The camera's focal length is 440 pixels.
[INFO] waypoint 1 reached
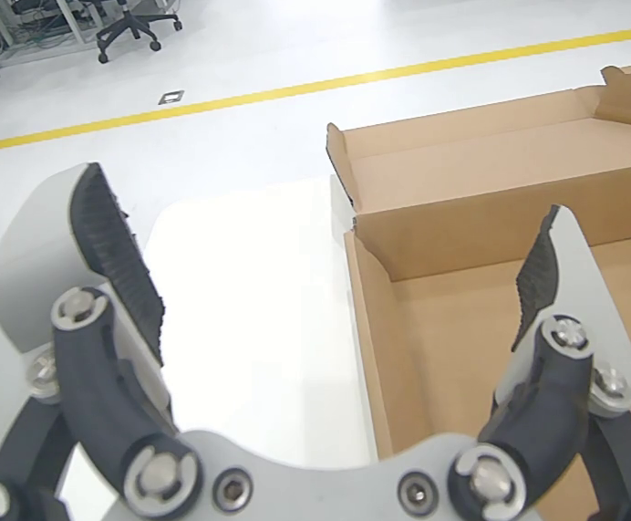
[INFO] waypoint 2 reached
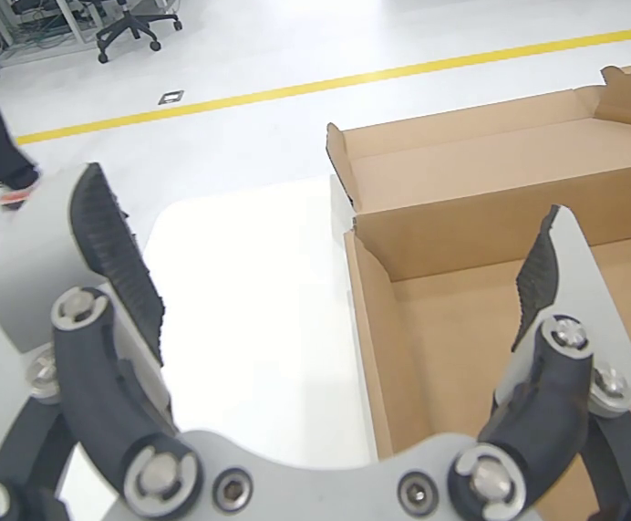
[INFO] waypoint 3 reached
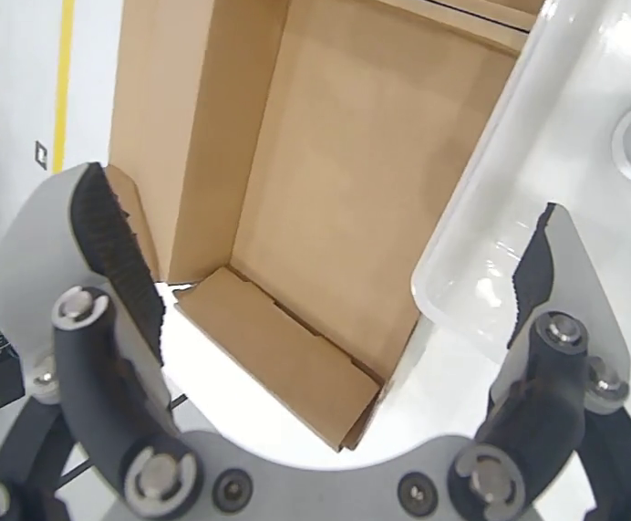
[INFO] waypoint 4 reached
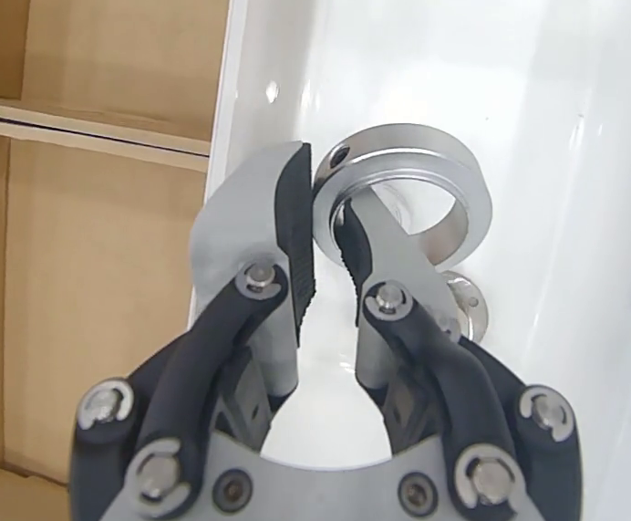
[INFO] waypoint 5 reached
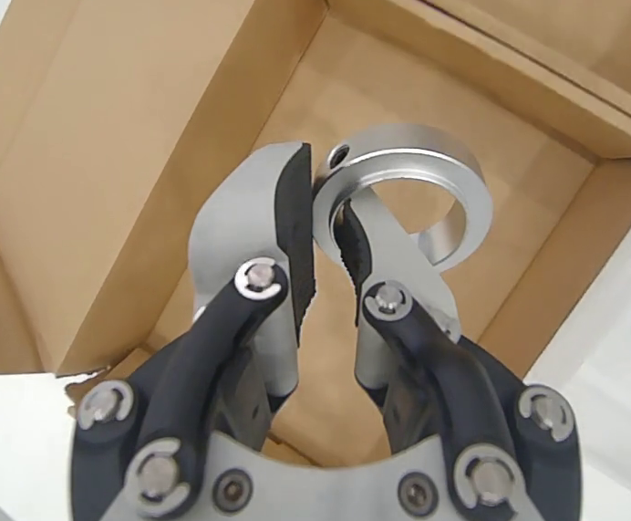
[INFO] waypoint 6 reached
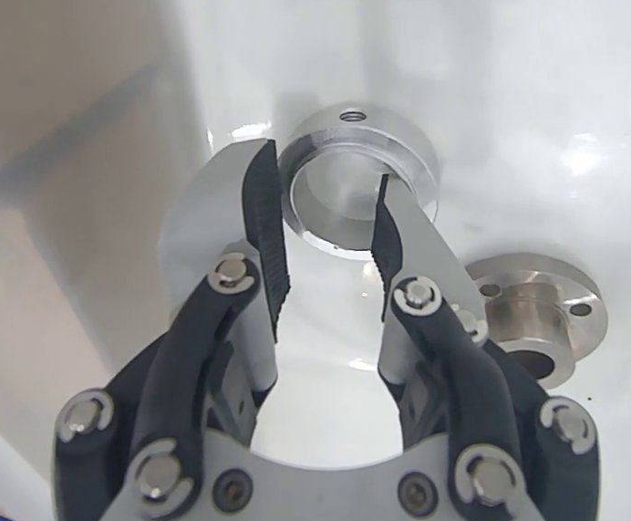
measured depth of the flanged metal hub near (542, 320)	14 cm
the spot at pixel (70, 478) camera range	7 cm
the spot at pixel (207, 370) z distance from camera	8 cm
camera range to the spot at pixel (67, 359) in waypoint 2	8 cm
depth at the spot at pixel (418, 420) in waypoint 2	27 cm
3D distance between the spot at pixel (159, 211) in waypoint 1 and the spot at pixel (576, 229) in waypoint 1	165 cm
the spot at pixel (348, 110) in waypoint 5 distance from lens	29 cm
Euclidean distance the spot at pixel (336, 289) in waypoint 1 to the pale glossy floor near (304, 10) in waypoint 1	283 cm
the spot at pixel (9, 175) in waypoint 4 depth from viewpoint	33 cm
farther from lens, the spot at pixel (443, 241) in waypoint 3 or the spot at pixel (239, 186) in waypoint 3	the spot at pixel (239, 186) in waypoint 3
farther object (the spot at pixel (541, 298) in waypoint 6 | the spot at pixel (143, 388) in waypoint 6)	the spot at pixel (541, 298) in waypoint 6
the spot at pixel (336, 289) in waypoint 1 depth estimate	40 cm
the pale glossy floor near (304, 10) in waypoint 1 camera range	267 cm
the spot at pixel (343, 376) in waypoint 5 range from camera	32 cm
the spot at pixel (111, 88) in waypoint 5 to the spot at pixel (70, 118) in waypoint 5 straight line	6 cm
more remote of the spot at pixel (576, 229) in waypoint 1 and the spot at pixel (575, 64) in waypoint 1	the spot at pixel (575, 64) in waypoint 1
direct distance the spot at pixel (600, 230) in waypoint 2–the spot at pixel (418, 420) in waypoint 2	22 cm
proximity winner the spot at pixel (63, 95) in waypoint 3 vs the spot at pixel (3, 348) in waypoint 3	the spot at pixel (63, 95) in waypoint 3
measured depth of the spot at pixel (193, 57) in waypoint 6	12 cm
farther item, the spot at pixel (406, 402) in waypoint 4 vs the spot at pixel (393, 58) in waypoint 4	the spot at pixel (393, 58) in waypoint 4
